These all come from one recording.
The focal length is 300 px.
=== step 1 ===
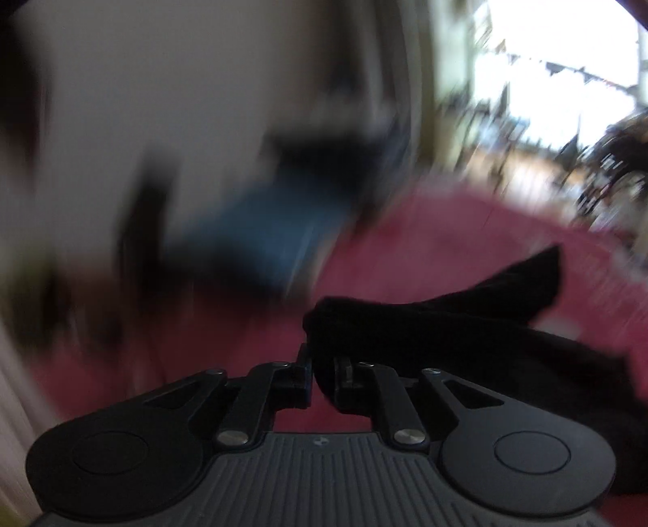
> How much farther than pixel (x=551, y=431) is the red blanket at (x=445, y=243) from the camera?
46.7 cm
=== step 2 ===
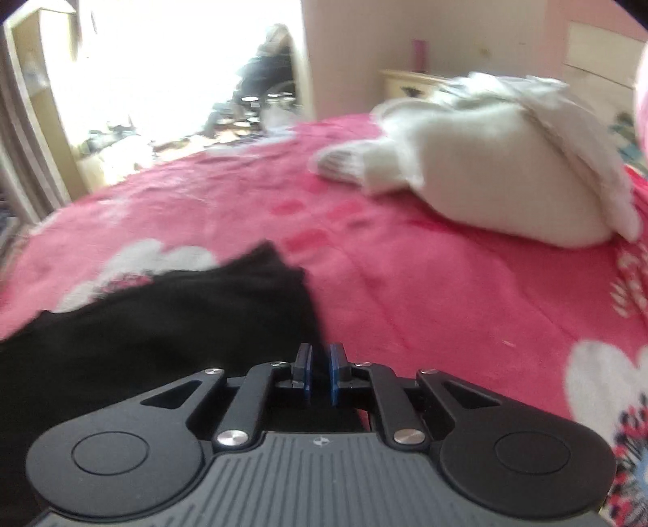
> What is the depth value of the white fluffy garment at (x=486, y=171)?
26.5 cm
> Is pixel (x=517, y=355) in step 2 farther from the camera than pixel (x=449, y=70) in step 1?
no
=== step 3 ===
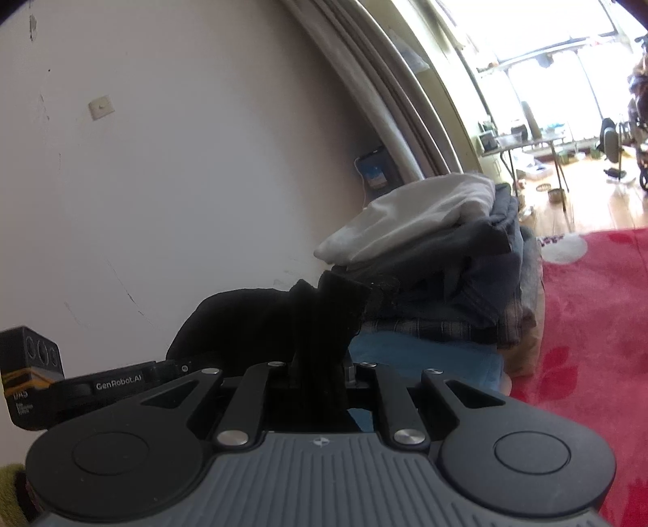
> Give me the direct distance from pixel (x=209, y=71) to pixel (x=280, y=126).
41.3 cm
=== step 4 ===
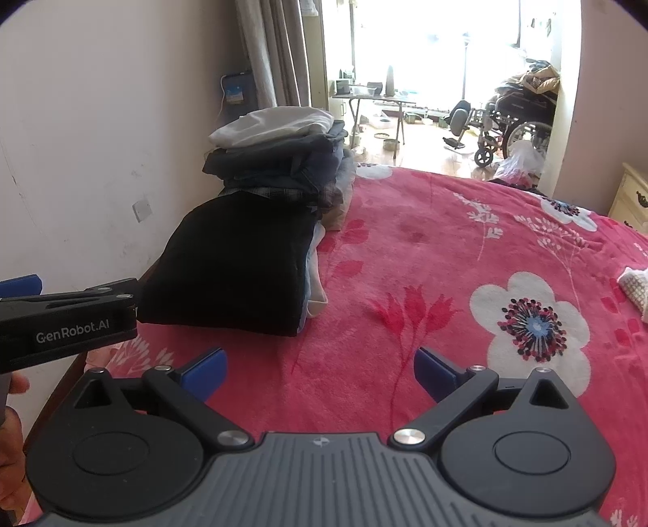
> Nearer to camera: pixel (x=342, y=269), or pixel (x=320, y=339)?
pixel (x=320, y=339)
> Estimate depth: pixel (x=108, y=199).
92.3 cm
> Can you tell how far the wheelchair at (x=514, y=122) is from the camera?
156.4 cm
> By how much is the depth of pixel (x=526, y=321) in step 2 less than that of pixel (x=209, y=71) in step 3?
79.4 cm
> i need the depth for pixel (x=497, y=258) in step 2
25.2 cm
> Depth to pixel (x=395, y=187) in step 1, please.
62.3 cm
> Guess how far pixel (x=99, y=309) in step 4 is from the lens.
9.0 cm
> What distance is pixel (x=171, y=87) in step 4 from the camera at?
103.1 cm
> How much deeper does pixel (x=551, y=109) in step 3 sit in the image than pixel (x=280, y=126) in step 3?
54.8 cm
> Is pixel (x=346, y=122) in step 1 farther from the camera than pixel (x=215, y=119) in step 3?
no
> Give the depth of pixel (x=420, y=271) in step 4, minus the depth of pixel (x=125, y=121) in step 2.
-105.1 cm
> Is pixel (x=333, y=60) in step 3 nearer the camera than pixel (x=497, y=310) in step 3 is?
no
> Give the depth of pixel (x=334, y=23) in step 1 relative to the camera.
120.5 cm
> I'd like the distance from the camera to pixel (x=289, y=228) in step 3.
120.5 cm
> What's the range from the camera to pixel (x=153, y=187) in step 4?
112.8 cm
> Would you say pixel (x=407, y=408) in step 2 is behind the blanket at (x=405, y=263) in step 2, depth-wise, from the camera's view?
no
